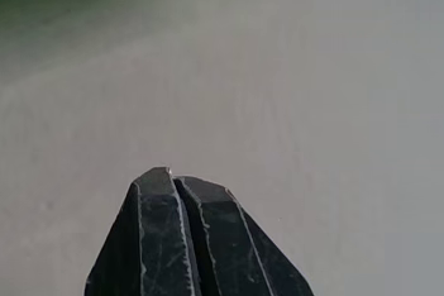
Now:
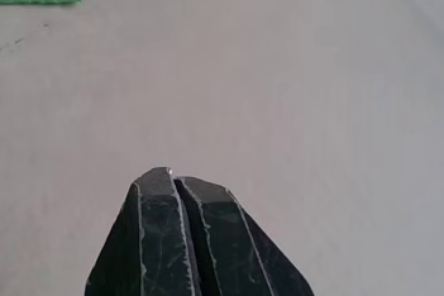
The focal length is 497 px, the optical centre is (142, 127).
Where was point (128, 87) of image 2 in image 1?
[180, 33]
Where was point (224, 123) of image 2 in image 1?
[270, 55]
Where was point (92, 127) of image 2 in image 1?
[154, 66]
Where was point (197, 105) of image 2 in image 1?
[244, 43]
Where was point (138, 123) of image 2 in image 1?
[193, 60]
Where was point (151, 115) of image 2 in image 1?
[203, 54]
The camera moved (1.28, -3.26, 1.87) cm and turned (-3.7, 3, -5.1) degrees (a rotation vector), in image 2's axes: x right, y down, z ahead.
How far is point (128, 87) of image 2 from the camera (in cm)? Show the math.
Same point in image 1: (180, 33)
Lens distortion: small
With the camera's turn undone = (180, 33) rotated by (3.7, -3, 5.1) degrees = (164, 2)
Shift in y = 2 - 87 = -85 px
Pixels from centre = 2 - 127 = -125 px
Depth = (focal length * move down - pixels from centre * move ahead) / shift = (497 * (-3.26) - (-125) * 1.87) / (-85) = (-1620.22 - (-233.75)) / (-85) = -1386.47 / (-85) = 16.3 cm
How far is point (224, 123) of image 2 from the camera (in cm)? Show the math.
Same point in image 1: (270, 55)
Lens distortion: small
With the camera's turn undone = (270, 55) rotated by (3.7, -3, 5.1) degrees = (251, 34)
Shift in y = 34 - 123 = -89 px
Pixels from centre = 34 - 127 = -93 px
Depth = (focal length * move down - pixels from centre * move ahead) / shift = (497 * (-3.26) - (-93) * 1.87) / (-89) = (-1620.22 - (-173.91)) / (-89) = -1446.31 / (-89) = 16.3 cm
